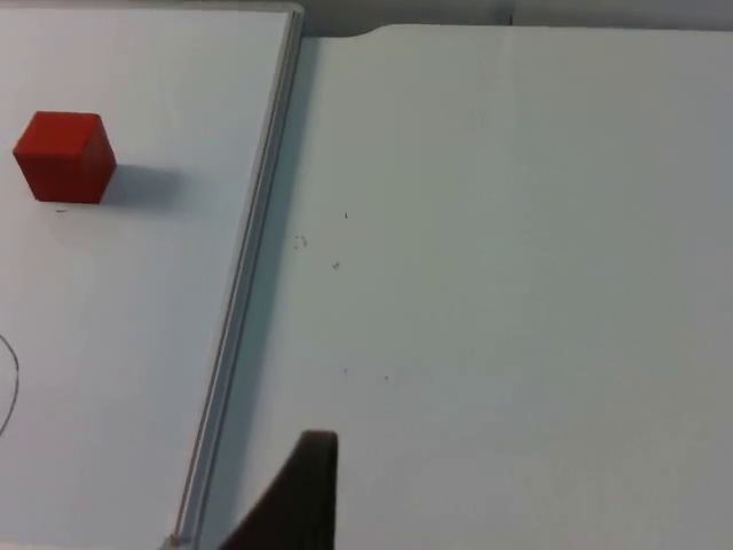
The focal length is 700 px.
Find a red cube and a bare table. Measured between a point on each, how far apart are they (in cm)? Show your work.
Red cube: pixel (63, 157), depth ≈ 51.1 cm
Bare table: pixel (515, 288), depth ≈ 50.1 cm
Gap across the image ≈ 34.0 cm
Depth gap = 51.1 - 50.1 = 1.0 cm
Distance = sqrt(gap across the image^2 + depth gap^2) = sqrt(34.0^2 + 1.0^2) = 34.0 cm
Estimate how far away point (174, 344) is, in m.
0.465
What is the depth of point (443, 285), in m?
0.504
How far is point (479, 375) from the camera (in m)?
0.454
